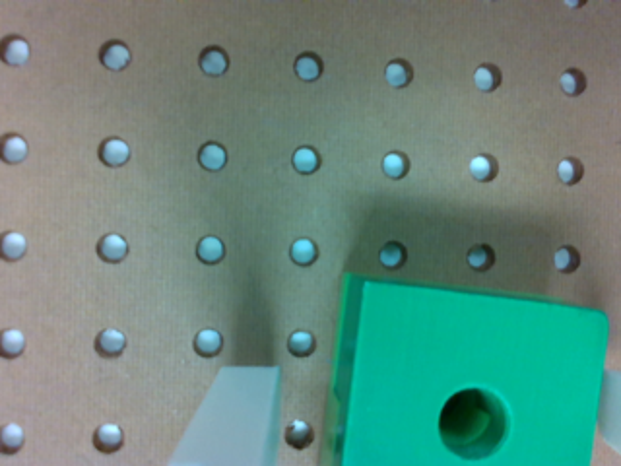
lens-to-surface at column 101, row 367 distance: 16.0 cm
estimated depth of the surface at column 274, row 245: 16.5 cm
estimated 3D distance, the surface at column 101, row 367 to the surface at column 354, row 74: 10.5 cm
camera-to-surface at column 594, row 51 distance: 17.4 cm
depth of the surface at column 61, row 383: 15.9 cm
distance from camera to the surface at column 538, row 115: 17.2 cm
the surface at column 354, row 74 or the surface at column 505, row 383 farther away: the surface at column 354, row 74
